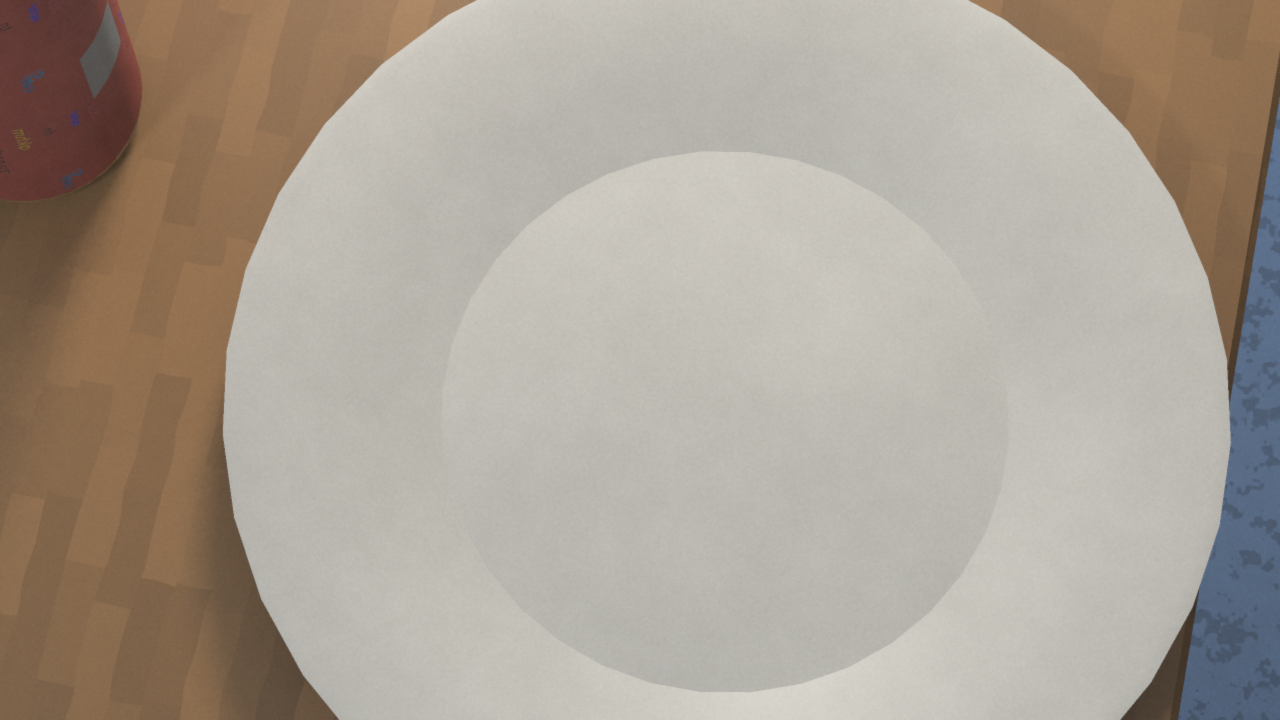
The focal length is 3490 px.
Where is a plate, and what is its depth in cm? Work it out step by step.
Location: (726, 375)
Endpoints: (226, 360), (1226, 360)
Apparent size = 1226 - 226 = 1000 px
Physical size ≈ 22.5 cm
Distance = focal length * physical size / apparent size = 3490 * 22.5 / 1000 = 78.5 cm
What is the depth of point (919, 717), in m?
0.767
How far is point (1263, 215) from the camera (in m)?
1.744
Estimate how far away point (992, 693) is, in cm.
76.8
